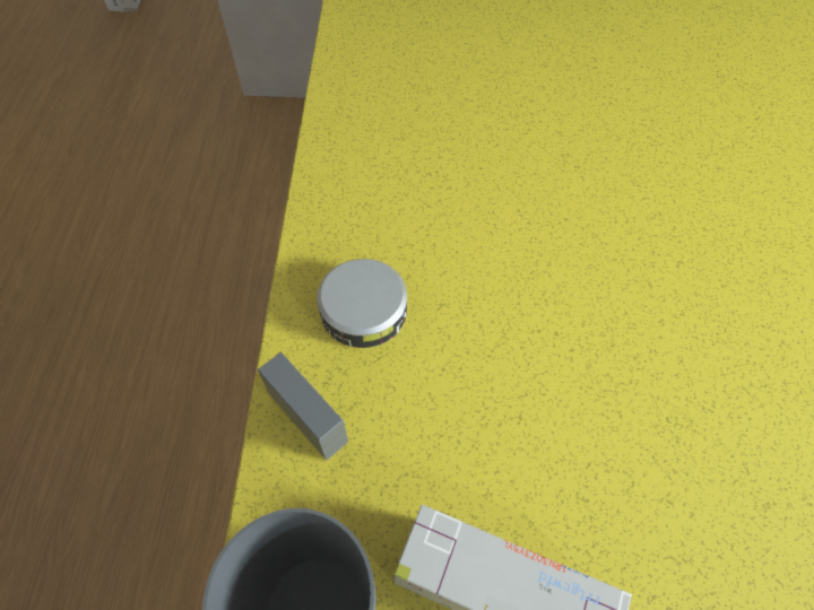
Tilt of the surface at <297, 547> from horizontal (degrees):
82
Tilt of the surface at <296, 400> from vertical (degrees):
90
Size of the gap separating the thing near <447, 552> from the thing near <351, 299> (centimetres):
16
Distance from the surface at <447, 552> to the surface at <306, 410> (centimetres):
15
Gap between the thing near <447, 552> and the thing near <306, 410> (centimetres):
9
